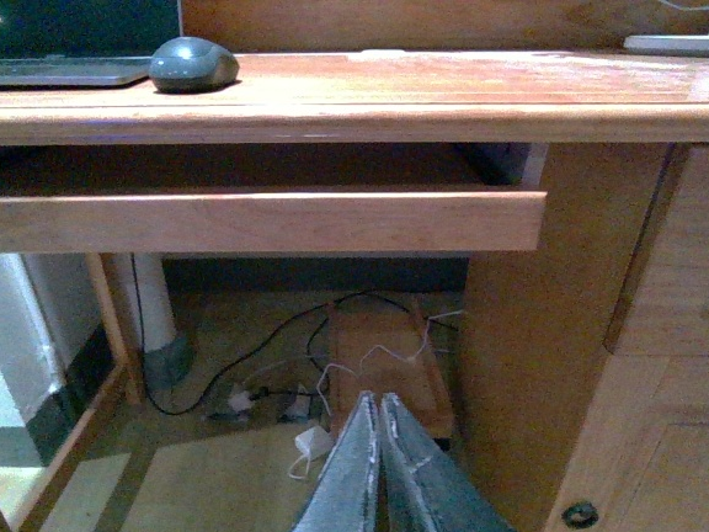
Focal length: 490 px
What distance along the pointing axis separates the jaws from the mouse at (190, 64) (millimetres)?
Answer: 363 mm
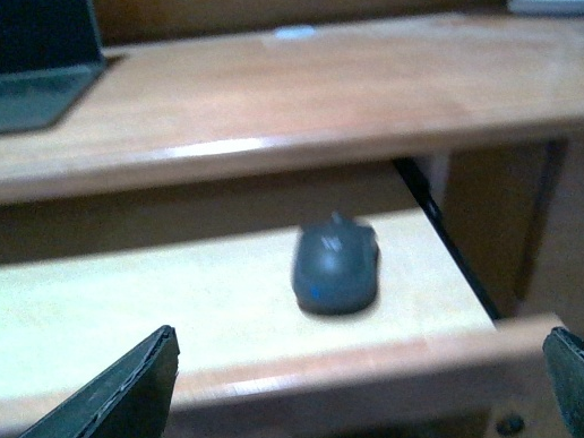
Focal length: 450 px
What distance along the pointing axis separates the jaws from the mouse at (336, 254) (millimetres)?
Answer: 171 mm
